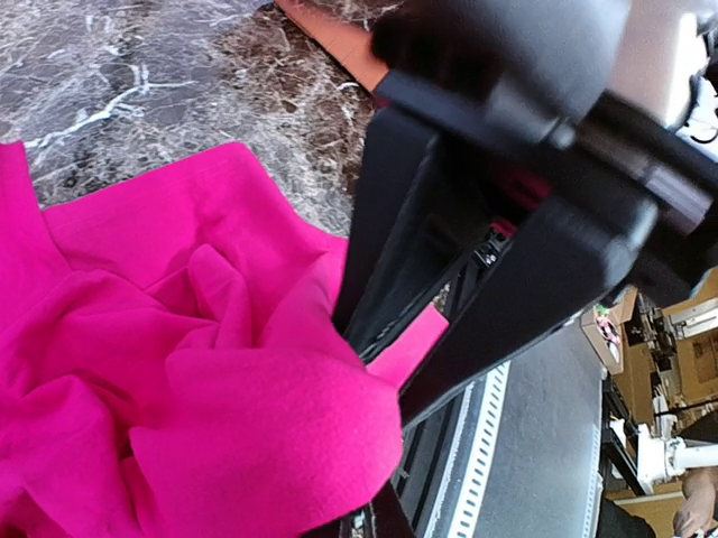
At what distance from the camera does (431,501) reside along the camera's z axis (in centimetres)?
27.7

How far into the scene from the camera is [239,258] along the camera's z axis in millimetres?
217

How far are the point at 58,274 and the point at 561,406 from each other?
59.9cm

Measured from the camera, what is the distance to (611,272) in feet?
0.187

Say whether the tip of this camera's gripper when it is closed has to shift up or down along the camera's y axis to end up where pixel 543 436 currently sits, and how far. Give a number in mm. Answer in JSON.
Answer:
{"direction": "down", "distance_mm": 161}

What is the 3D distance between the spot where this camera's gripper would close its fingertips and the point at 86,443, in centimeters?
10.5

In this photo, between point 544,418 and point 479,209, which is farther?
point 544,418

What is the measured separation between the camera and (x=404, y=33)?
8.3 centimetres

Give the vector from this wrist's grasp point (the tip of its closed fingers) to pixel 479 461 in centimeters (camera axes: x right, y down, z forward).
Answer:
(12.5, 13.2, 23.8)

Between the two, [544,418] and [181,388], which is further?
[544,418]

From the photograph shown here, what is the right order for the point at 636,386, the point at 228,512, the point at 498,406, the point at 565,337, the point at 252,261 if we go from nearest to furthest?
the point at 228,512 < the point at 252,261 < the point at 498,406 < the point at 565,337 < the point at 636,386

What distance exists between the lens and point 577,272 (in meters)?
0.061

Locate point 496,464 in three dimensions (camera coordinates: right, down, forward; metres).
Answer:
(0.153, 0.201, 0.345)

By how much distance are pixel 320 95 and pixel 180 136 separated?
6.85 inches

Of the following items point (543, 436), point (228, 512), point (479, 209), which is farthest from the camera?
point (543, 436)

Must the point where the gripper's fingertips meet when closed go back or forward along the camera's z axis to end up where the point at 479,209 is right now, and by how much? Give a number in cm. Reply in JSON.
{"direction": "forward", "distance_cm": 2.0}

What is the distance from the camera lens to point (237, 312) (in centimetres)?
18.4

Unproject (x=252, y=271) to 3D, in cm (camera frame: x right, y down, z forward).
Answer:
(-5.5, 0.1, 21.5)

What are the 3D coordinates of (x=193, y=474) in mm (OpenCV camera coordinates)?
(-36, 47, 75)

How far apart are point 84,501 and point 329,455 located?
10.2 centimetres

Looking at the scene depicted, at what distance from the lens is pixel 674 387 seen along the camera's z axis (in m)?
3.143

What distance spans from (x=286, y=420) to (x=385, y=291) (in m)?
0.043

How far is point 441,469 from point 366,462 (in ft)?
0.908

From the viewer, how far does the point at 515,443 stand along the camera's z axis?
1.239 feet

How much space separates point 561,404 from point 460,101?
1.820 ft

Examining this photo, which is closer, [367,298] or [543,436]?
[367,298]

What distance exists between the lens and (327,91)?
14.99 inches
